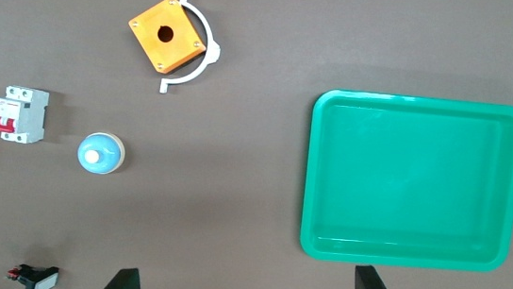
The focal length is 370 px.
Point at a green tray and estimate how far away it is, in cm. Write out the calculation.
Position in the image: (413, 181)
Endpoints: (406, 265), (422, 97)
Span in the image = sqrt((422 - 406)^2 + (265 - 97)^2) = 169 px
Actual span: about 26.2 cm
Depth = focal length * actual span / span in the image = 370 * 26.2 / 169 = 57.4 cm
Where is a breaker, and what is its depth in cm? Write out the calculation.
Position in the image: (19, 112)
Endpoints: (14, 141), (23, 87)
Span in the image = sqrt((23 - 14)^2 + (141 - 87)^2) = 55 px
Actual span: about 7.7 cm
Depth = focal length * actual span / span in the image = 370 * 7.7 / 55 = 51.8 cm
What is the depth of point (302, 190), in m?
0.578
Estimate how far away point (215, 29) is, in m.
0.544
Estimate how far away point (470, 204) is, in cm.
58.5
